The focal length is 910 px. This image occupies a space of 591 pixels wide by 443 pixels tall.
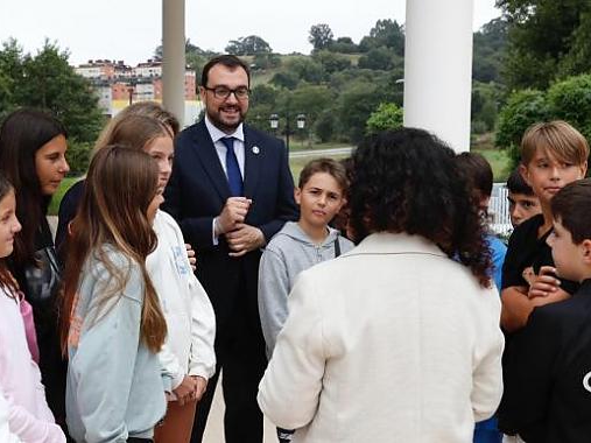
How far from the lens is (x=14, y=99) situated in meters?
44.1

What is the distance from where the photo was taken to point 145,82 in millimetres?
43580

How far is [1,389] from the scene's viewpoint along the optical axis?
1.97 meters

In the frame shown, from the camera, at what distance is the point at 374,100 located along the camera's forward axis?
40.3m

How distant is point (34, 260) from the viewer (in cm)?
250

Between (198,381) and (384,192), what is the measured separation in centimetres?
113

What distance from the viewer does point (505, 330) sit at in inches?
92.0

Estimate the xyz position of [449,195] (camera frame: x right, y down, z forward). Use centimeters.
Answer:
(31, -5, 187)

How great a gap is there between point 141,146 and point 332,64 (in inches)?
1725

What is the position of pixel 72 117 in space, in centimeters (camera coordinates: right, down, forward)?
(-1009, -473, 4093)

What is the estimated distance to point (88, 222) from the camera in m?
2.33

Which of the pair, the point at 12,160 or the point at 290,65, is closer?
the point at 12,160

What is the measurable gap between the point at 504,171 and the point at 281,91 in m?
12.8

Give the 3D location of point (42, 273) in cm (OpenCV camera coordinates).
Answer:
(-70, 14, 250)

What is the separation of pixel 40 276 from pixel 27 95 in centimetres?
4360

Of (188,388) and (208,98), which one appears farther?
(208,98)

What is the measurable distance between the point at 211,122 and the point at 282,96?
36.6 m

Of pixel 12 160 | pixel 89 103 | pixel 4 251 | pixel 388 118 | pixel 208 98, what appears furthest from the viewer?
pixel 89 103

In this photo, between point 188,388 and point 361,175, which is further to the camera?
point 188,388

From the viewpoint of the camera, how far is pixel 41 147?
8.47 ft

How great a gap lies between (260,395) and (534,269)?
0.90m

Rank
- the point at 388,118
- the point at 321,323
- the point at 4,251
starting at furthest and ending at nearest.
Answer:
the point at 388,118
the point at 4,251
the point at 321,323

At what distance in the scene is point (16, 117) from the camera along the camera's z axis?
2.59 meters
